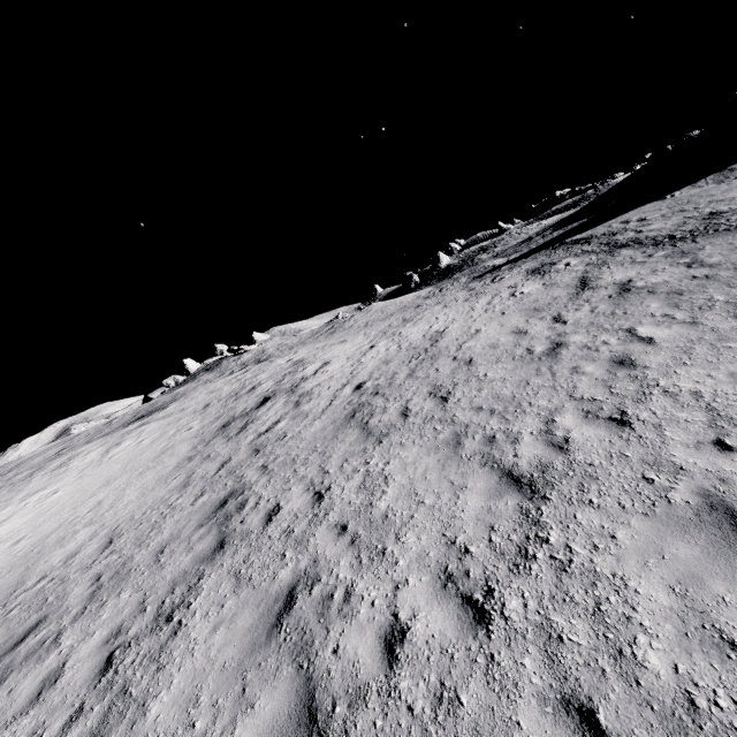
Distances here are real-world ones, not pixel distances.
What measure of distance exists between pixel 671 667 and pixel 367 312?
114ft

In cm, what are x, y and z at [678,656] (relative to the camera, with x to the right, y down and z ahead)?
(278, 259, 330)

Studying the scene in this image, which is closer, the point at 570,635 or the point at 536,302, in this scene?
the point at 570,635

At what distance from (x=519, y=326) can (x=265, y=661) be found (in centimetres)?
1142

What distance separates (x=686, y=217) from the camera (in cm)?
1712

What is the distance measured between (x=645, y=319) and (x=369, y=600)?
9.39 m

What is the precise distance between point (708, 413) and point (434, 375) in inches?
260

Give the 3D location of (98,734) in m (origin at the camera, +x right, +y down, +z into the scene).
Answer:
(-3.49, 4.73, 4.77)

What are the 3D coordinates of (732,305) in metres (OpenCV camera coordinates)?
(8.28, -1.43, 8.38)

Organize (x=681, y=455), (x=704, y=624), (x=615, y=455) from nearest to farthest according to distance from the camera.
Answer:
(x=704, y=624) < (x=681, y=455) < (x=615, y=455)

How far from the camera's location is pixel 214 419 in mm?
16125

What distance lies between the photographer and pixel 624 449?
5746mm

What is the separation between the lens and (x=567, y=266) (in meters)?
17.8

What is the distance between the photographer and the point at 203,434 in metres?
14.6

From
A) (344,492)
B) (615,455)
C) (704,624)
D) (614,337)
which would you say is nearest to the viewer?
(704,624)

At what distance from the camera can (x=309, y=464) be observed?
9.29 m

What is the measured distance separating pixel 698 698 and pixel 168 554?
340 inches

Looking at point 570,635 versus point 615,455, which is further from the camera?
point 615,455

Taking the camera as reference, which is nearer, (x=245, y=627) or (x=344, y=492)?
(x=245, y=627)

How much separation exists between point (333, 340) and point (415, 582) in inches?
985

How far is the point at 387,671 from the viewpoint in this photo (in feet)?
13.5

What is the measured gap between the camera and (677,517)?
175 inches

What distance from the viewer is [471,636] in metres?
4.12
